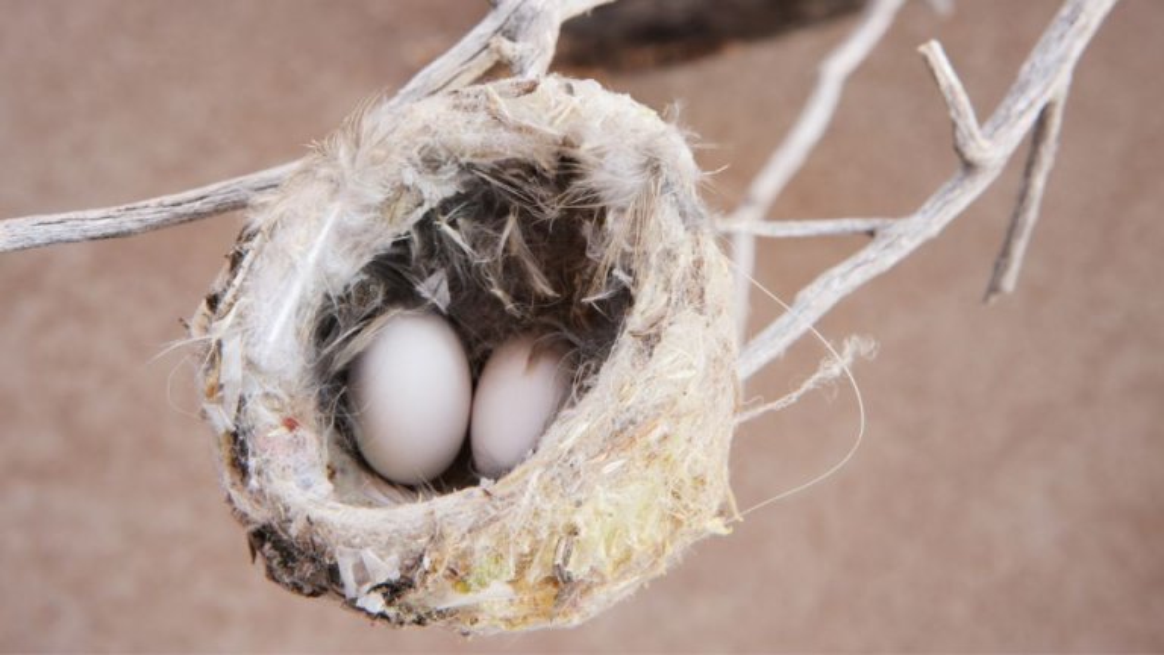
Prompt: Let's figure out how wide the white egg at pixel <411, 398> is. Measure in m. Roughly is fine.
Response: 0.01 meters.

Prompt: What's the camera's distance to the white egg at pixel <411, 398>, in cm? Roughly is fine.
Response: 13 centimeters.

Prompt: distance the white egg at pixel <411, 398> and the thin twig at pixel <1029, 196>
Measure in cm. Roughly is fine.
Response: 5 centimeters.

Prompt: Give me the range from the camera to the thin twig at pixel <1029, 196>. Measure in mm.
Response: 147 millimeters.

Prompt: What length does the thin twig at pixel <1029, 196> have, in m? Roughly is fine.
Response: 0.02 meters.

